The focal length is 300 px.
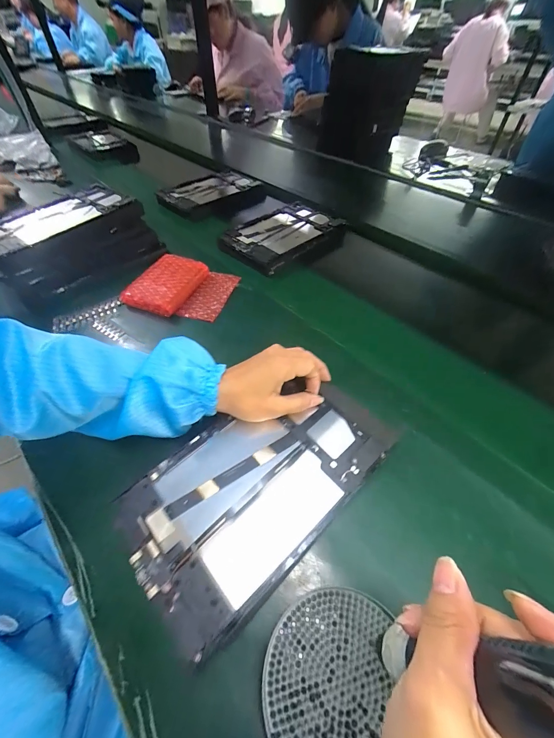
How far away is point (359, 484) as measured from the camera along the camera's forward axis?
0.28m

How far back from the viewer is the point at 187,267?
1.651 feet

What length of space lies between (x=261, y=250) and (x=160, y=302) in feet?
0.69

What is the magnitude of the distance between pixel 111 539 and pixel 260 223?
59.7 centimetres

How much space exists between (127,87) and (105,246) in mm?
1722

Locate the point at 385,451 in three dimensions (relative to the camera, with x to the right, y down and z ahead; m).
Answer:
(0.110, 0.084, 0.304)

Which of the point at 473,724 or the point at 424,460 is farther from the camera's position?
the point at 424,460

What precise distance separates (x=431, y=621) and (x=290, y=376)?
0.21 m

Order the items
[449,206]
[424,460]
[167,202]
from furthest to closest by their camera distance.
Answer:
[449,206] → [167,202] → [424,460]

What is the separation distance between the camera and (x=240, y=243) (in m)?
0.56

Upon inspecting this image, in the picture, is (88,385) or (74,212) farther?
(74,212)

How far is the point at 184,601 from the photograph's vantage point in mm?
233

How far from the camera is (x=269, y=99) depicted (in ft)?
5.36

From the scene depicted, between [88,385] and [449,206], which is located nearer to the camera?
[88,385]

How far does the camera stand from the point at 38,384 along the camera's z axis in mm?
274

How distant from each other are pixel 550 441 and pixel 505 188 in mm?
862

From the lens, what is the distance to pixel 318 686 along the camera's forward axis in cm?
21.7

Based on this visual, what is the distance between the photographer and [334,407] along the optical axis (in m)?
0.33

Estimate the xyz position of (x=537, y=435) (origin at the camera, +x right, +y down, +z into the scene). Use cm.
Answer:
(30.1, 7.6, 34.5)

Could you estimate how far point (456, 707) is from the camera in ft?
0.39

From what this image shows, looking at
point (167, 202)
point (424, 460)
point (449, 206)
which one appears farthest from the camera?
point (449, 206)

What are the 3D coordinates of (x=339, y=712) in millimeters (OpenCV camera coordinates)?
(43, 240, 208)

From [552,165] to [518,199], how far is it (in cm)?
12.7
